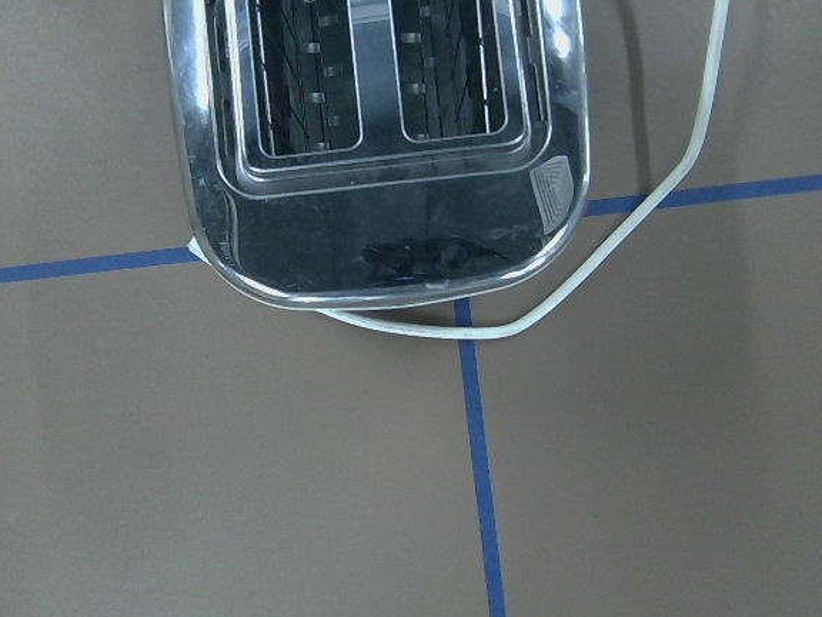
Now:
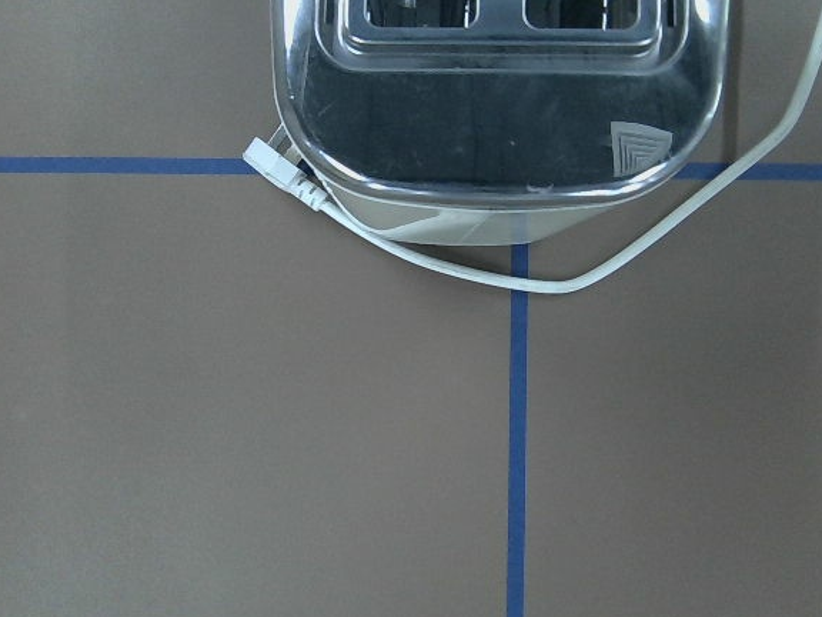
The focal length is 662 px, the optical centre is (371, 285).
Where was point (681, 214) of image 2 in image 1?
[607, 249]
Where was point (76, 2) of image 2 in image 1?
[14, 117]
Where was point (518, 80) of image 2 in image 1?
[405, 190]
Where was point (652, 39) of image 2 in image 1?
[522, 136]
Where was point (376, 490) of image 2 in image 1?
[354, 546]
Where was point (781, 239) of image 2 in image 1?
[703, 260]
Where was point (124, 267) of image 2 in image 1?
[90, 363]
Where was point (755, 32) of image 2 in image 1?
[654, 69]
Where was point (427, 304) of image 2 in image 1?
[381, 363]
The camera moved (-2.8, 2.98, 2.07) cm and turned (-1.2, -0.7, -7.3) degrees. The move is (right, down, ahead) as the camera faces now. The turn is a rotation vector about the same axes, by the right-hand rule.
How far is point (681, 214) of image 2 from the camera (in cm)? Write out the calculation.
Same point in image 1: (607, 249)
Lens distortion: small
Without the rotation = (607, 249) rotated by (1.2, 0.7, 7.3) degrees = (620, 266)
Disparity in x = 620 - 681 = -61 px
Pixels from centre = 620 - 371 = 249 px
Depth = (focal length * move right - pixels from centre * move ahead) / disparity = (662 * (-2.8) - 249 * 2.07) / (-61) = (-1853.6 - 515.43) / (-61) = -2369.03 / (-61) = 38.8 cm
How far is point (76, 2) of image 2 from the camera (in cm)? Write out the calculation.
Same point in image 1: (14, 117)
Lens distortion: small
Without the rotation = (14, 117) rotated by (1.2, 0.7, 7.3) degrees = (47, 60)
Disparity in y = 60 - 2 = 58 px
Pixels from centre = 60 - 285 = -225 px
Depth = (focal length * move down - pixels from centre * move ahead) / disparity = (662 * 2.98 - (-225) * 2.07) / 58 = (1972.76 - (-465.75)) / 58 = 2438.51 / 58 = 42.0 cm
